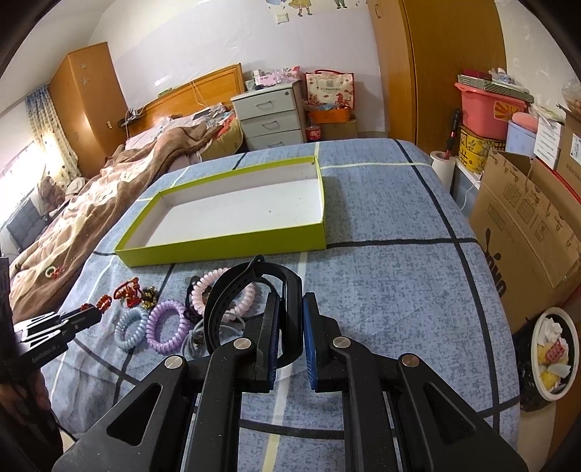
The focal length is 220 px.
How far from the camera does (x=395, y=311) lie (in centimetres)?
15.0

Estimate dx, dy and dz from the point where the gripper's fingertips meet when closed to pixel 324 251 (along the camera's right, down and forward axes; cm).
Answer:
(3.3, -2.9, 8.0)

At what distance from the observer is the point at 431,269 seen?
0.166 m

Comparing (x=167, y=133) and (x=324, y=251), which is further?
(x=167, y=133)

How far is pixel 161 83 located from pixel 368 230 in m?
2.368

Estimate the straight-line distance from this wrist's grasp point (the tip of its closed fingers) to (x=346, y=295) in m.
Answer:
0.062

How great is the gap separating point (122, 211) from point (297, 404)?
0.772 m

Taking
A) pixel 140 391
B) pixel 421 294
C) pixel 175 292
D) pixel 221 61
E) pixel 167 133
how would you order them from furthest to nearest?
pixel 221 61
pixel 167 133
pixel 175 292
pixel 421 294
pixel 140 391

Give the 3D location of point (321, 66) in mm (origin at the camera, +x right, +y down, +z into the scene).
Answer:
(247, -1323, 1273)

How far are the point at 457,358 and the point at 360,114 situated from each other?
1831mm

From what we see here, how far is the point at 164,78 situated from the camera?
1.434 meters

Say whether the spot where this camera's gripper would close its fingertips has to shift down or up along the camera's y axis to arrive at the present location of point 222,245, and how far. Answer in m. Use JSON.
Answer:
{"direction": "up", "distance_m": 0.035}

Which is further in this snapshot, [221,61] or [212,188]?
[221,61]

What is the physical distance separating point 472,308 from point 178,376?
0.646ft

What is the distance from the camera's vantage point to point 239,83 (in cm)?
137.8

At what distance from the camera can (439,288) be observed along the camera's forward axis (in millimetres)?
151

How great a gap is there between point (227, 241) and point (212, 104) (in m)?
1.838

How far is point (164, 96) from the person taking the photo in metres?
1.502

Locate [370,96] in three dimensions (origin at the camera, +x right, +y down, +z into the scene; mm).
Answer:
(633, -1136, 1368)

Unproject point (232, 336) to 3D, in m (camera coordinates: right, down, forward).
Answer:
(-0.045, 0.074, 0.165)

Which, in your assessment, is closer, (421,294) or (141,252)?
(421,294)

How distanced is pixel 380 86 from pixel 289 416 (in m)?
1.889

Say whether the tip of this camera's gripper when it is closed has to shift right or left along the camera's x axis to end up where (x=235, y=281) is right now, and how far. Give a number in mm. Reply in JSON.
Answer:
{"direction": "left", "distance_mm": 32}

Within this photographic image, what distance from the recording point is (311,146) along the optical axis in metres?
0.401

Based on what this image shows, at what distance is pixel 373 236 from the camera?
0.686ft

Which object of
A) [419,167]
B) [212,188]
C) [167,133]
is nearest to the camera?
[419,167]

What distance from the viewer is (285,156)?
38.4cm
